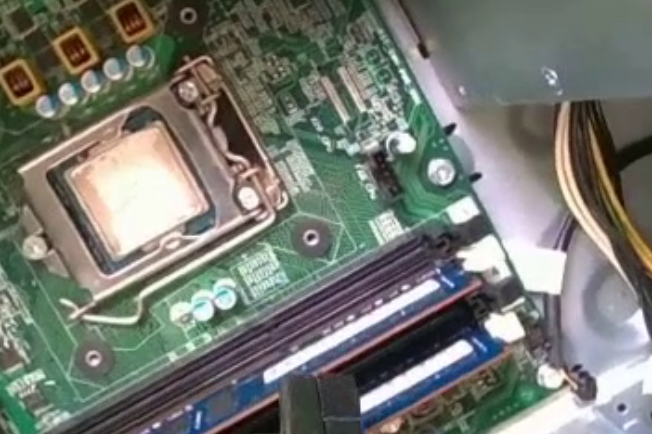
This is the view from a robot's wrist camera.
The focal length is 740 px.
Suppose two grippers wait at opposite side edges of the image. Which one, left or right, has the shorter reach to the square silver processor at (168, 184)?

left

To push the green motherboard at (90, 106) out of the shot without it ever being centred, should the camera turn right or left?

right

